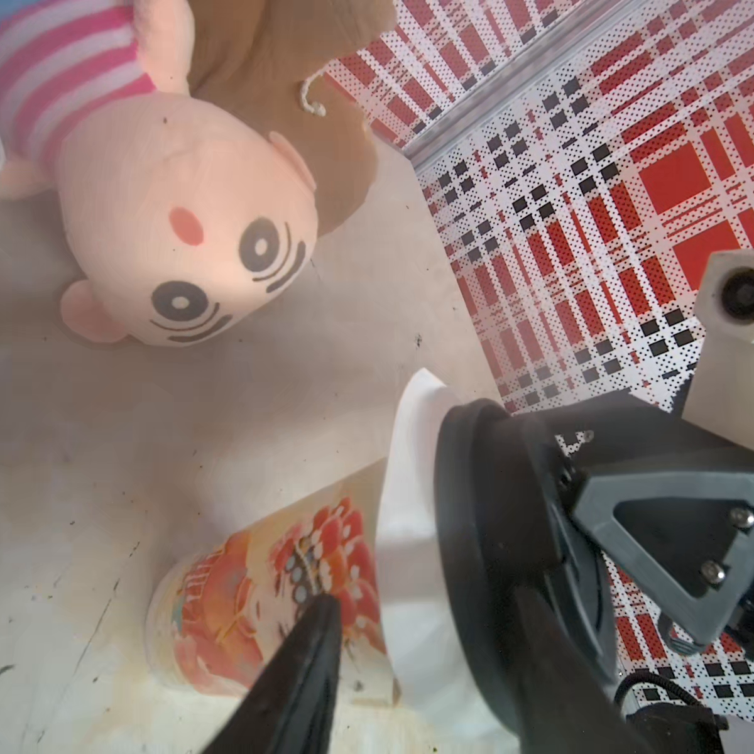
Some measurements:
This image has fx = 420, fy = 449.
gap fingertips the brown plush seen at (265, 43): 0.282 m.
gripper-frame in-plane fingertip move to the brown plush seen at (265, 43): 0.088 m to the left, 0.136 m up.
